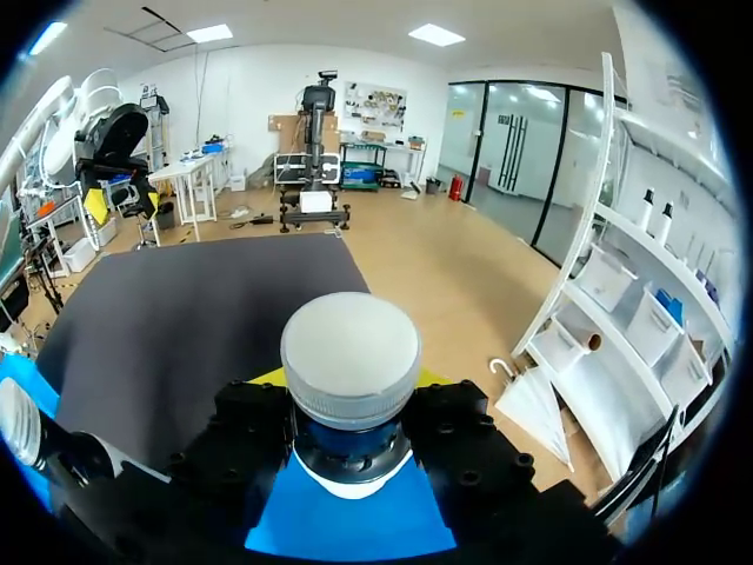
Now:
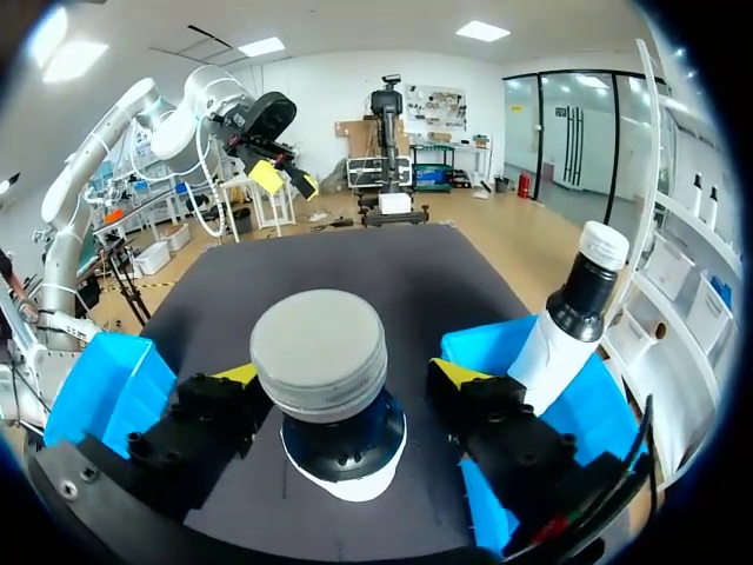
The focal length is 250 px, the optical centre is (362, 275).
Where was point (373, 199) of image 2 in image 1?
[295, 196]
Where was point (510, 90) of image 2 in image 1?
[455, 95]
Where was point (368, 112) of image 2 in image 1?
[299, 107]
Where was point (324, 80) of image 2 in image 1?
[265, 72]
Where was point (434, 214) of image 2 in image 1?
[357, 214]
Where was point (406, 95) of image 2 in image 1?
[345, 93]
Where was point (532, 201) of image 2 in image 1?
[463, 204]
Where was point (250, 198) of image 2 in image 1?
[175, 192]
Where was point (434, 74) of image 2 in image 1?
[378, 74]
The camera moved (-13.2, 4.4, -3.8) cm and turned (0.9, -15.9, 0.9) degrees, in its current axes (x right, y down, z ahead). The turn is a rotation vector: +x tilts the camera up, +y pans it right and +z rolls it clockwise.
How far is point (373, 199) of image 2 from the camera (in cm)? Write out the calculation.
In image 1: (295, 196)
Lens distortion: small
Corrected for the turn = (295, 196) rotated by (-0.9, 15.9, -0.9) degrees = (365, 203)
Disparity in x = 365 - 373 = -8 px, too small to triangulate
Depth ~ 269.9 cm
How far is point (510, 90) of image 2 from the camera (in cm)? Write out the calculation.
In image 1: (455, 95)
Lens distortion: too large to triangulate
Depth ~ 287.8 cm
